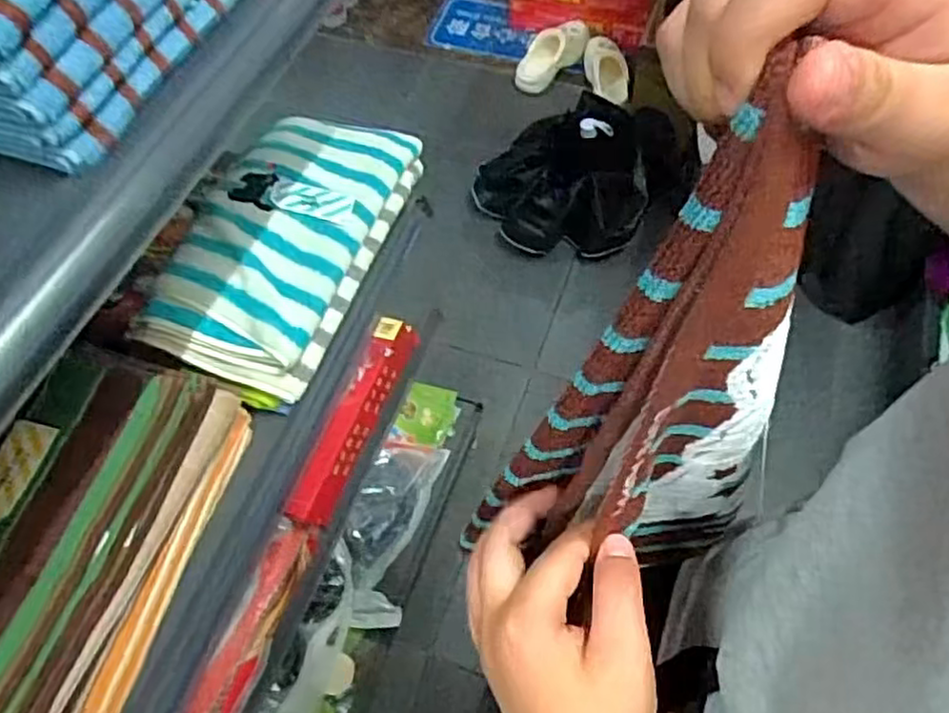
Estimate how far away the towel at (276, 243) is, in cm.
76.1
